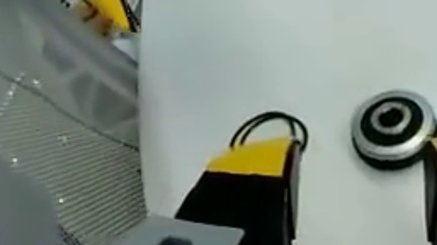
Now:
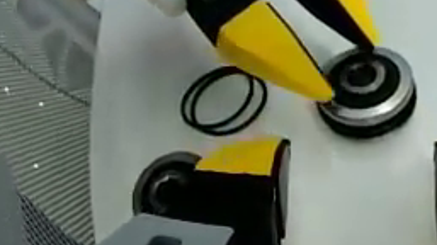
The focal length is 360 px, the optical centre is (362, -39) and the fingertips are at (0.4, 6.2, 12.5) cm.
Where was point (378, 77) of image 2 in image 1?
[404, 118]
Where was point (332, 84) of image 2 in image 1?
[364, 125]
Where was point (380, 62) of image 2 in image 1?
[405, 104]
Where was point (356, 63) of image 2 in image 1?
[385, 107]
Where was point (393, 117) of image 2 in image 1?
[418, 151]
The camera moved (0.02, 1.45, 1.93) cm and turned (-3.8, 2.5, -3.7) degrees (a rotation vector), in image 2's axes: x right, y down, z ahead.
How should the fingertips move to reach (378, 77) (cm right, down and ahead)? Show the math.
Match in image 1: (404, 118)
Lens distortion: too large to triangulate
Depth by eye: about 14.2 cm
Right of the camera: about 0.6 cm
Down from the camera: about 4.8 cm
From the fingertips = (right, down, depth) - fingertips = (0.6, 4.8, 14.2) - (0.4, 6.2, 12.5) = (0.2, -1.4, 1.7) cm
If I closed now, would that point be between the fingertips? no
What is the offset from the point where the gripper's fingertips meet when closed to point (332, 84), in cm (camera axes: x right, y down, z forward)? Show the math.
Match in image 1: (364, 125)
Lens distortion: too large to triangulate
Depth by eye: about 14.3 cm
Right of the camera: about -1.3 cm
Down from the camera: about 5.1 cm
From the fingertips = (right, down, depth) - fingertips = (-1.3, 5.1, 14.3) - (0.4, 6.2, 12.5) = (-1.7, -1.1, 1.8) cm
If I closed now, would that point be between the fingertips? no
